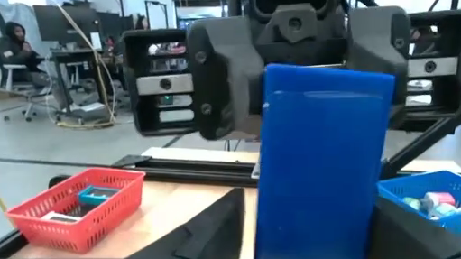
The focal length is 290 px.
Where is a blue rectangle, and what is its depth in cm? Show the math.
Pixel: (327, 104)
Edges: (261, 167), (378, 176)
Span in pixels = sqrt((378 - 261)^2 + (176 - 167)^2) = 117 px
True span ≈ 3.3 cm
Depth = focal length * true span / span in pixels = 290 * 3.3 / 117 = 8.2 cm
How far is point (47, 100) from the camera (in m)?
3.766
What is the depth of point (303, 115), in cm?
7.8
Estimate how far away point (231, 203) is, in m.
0.090
